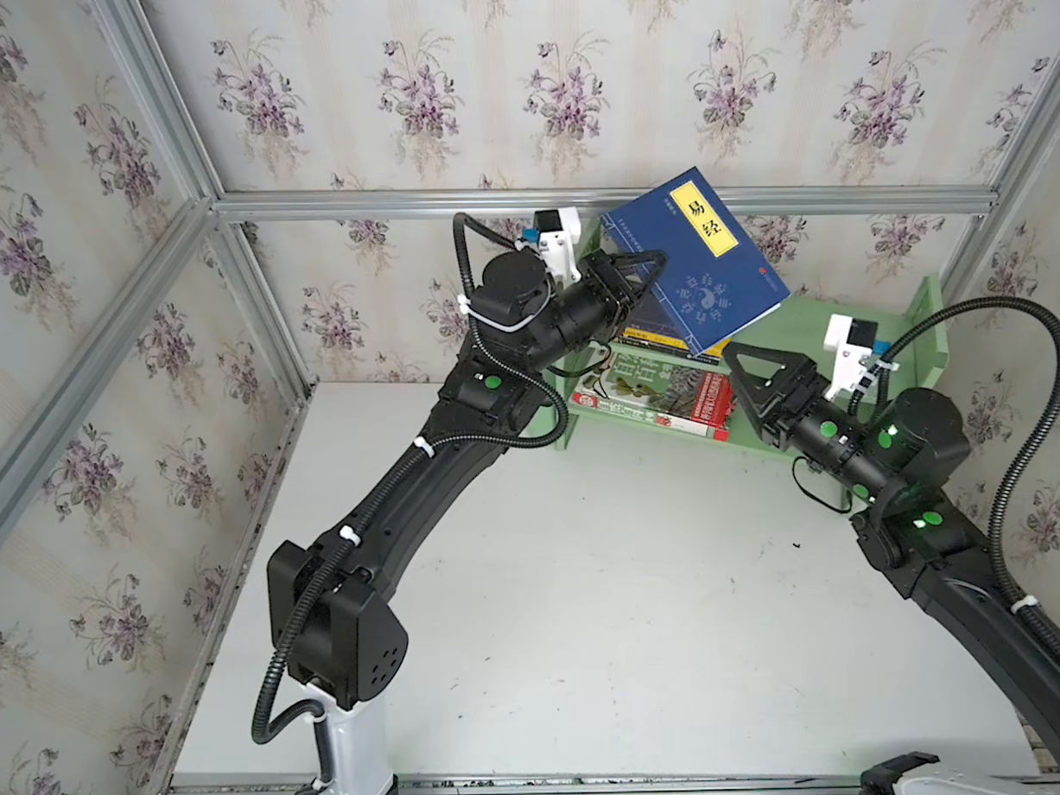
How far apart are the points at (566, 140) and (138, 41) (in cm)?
55.7
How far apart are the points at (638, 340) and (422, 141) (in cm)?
45.7
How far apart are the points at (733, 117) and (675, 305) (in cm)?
44.2
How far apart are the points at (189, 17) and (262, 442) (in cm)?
63.2
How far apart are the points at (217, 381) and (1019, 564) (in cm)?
129.3
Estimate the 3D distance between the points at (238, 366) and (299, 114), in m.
0.416
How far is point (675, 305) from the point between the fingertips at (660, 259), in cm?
5.7
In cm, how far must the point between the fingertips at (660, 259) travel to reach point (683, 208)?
7.1
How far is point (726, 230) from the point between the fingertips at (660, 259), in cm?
8.5
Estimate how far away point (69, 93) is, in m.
0.712
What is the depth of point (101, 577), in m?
0.768
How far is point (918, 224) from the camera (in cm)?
105.2
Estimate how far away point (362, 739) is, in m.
0.575
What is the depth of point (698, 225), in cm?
70.3
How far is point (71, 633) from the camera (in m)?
0.717
